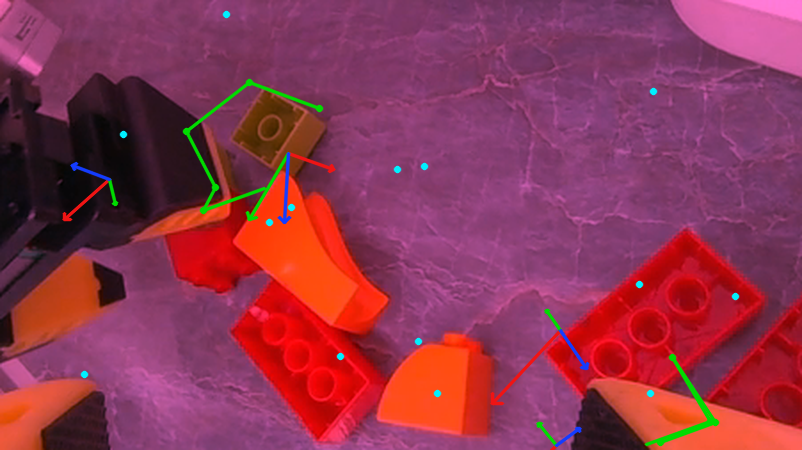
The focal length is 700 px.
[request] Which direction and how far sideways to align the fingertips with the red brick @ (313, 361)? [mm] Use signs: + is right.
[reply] -10
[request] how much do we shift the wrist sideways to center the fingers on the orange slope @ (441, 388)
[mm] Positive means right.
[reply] +35
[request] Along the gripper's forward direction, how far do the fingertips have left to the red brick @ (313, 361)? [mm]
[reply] 143
